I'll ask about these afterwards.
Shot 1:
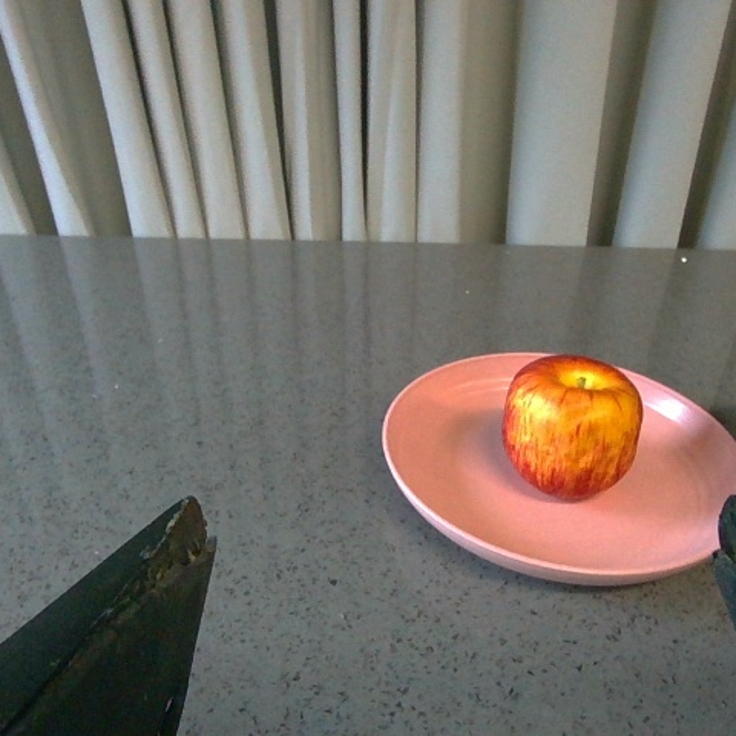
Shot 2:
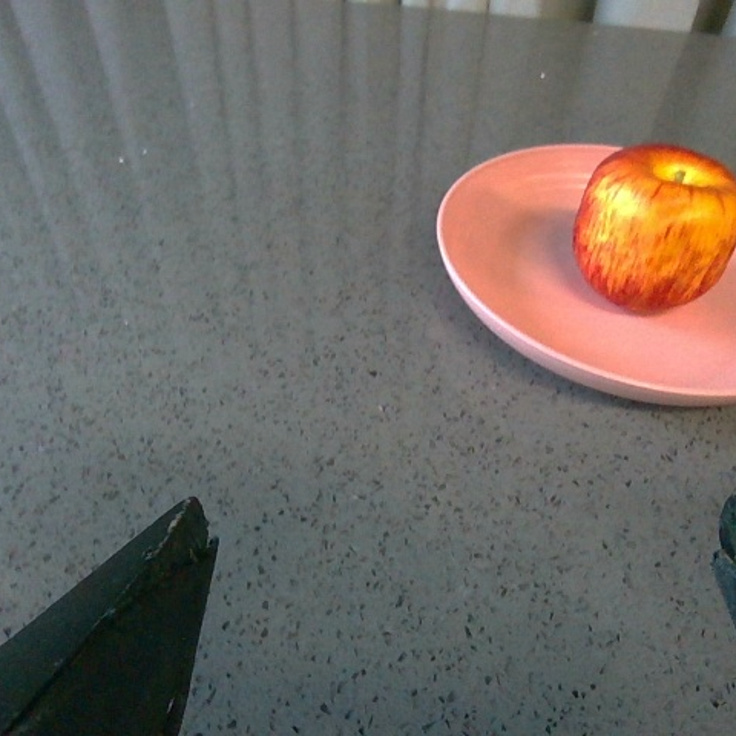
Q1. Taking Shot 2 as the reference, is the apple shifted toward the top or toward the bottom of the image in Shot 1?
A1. toward the bottom

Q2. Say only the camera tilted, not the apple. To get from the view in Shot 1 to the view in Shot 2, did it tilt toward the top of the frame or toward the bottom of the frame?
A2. toward the bottom of the frame

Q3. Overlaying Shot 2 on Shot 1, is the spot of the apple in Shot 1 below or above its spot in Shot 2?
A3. below

